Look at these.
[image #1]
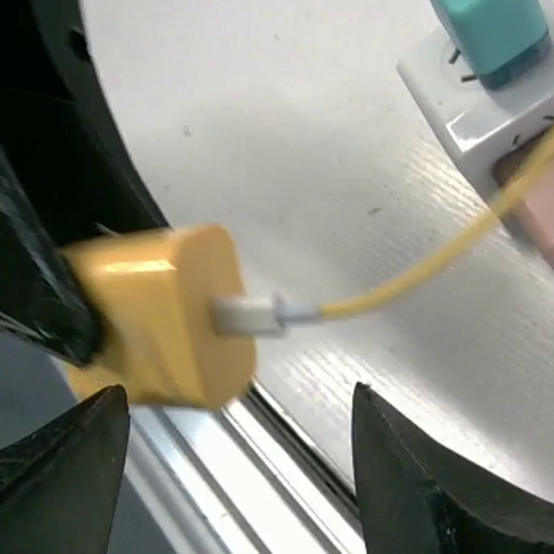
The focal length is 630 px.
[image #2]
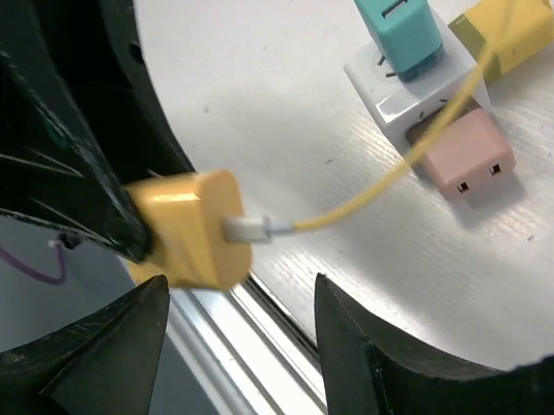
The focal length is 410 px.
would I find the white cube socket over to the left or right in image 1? right
